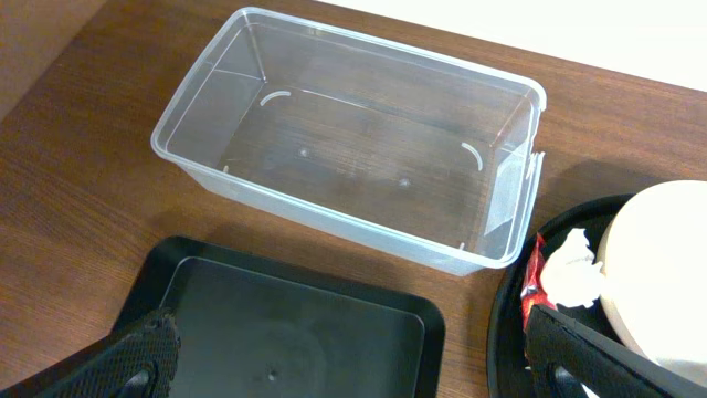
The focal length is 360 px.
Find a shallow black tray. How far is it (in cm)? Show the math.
Position in the image: (293, 332)
Edge pixels: (125, 303), (437, 383)
Span in the image = sqrt((437 - 125)^2 + (383 - 303)^2) = 322 px
True span ≈ 27.5 cm
Depth = focal length * true span / span in the image = 360 * 27.5 / 322 = 30.7 cm
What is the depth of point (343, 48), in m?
0.370
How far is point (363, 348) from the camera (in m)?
0.325
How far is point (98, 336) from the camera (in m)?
0.329
